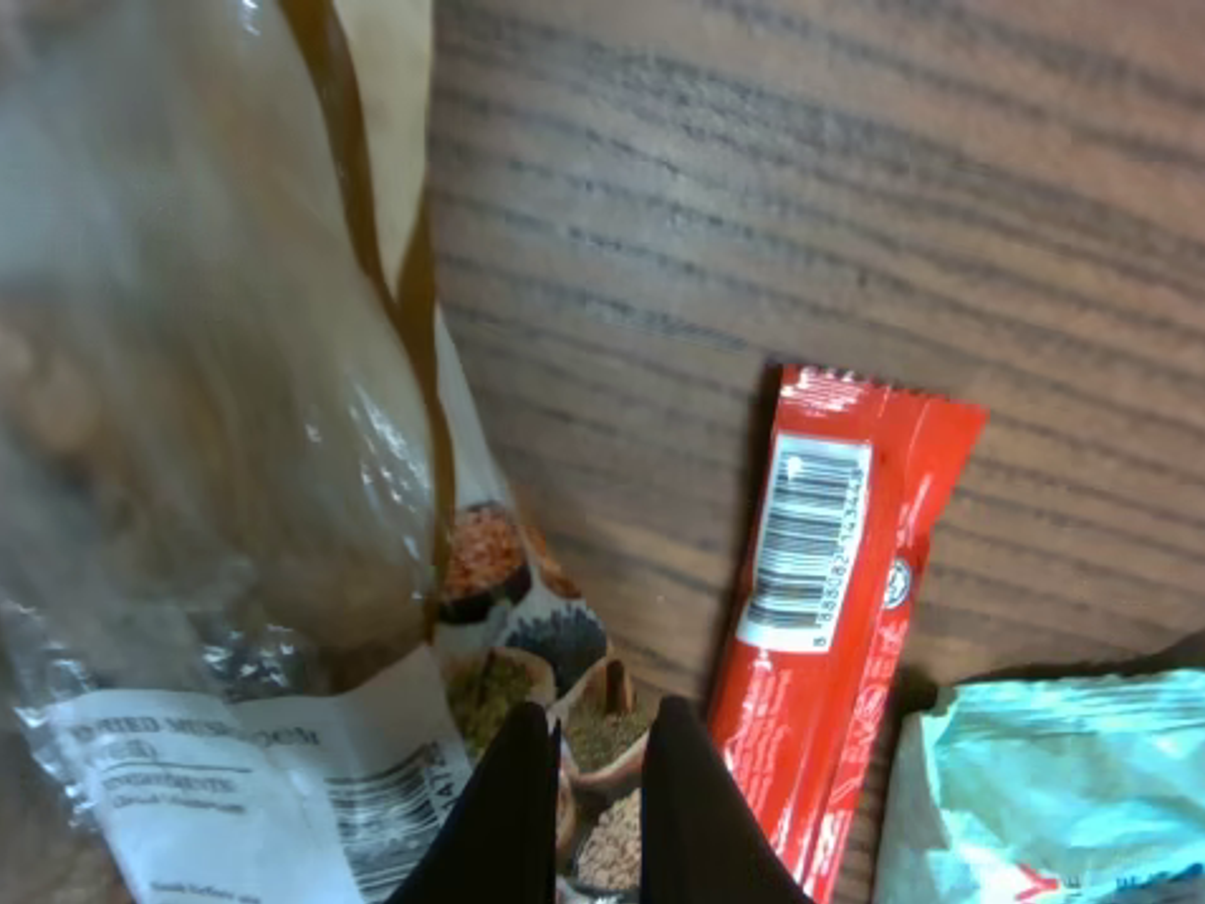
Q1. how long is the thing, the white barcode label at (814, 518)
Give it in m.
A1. Around 0.032 m

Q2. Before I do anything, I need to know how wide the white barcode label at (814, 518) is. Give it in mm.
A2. Around 15 mm

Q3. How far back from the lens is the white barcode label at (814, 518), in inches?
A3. Around 4.8 in

